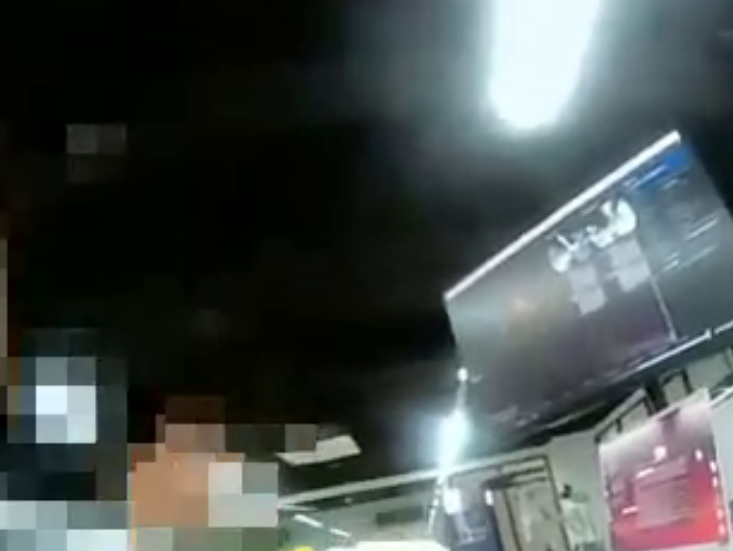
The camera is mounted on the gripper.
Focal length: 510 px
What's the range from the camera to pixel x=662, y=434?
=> 0.68 m
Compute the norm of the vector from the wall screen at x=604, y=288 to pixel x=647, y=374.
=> 0.16 m
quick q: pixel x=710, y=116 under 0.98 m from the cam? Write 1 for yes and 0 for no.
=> 0
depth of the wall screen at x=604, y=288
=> 0.77 m
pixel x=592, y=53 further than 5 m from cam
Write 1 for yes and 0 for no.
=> 0
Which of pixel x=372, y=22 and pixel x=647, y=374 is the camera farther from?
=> pixel x=372, y=22
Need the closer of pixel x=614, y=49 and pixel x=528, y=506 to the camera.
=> pixel x=614, y=49
